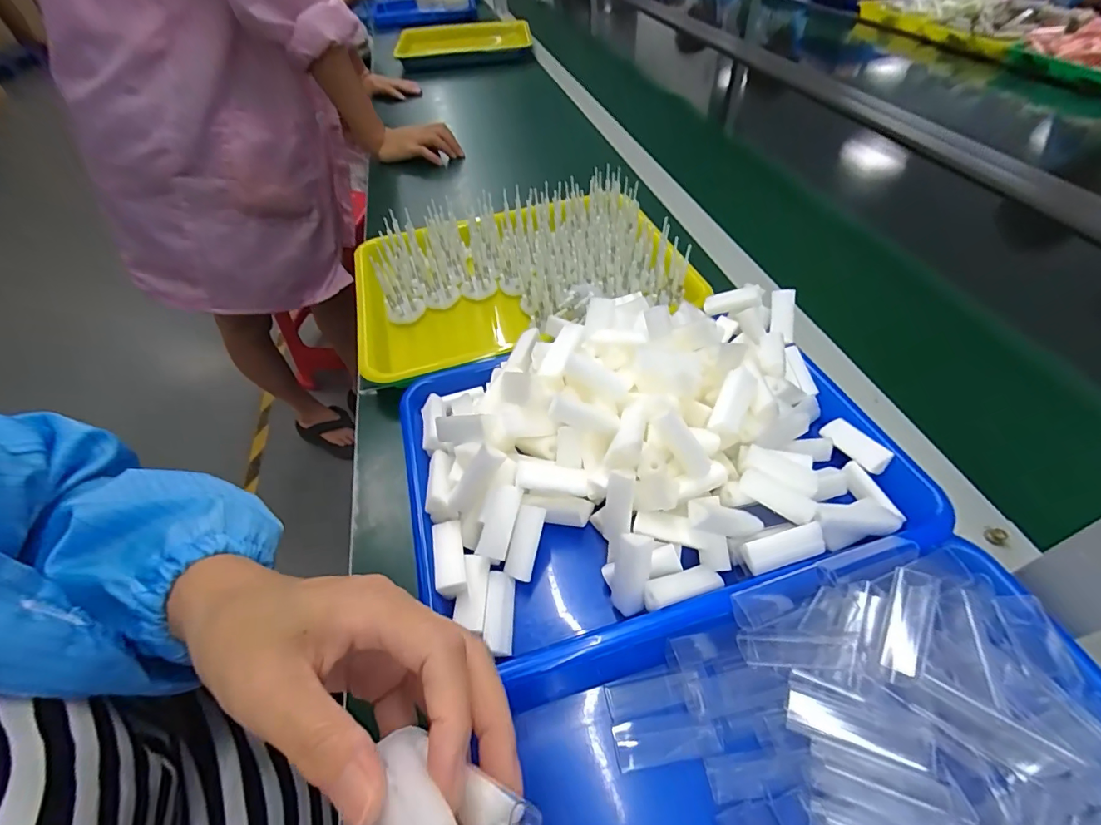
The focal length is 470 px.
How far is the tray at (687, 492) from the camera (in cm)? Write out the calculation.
Edges: (420, 597), (885, 445)
Actual size ≈ 34.4 cm
Apparent size = sqrt((885 - 420)^2 + (597 - 445)^2) = 489 px
Depth = focal length * actual size / apparent size = 470 * 34.4 / 489 = 33.1 cm
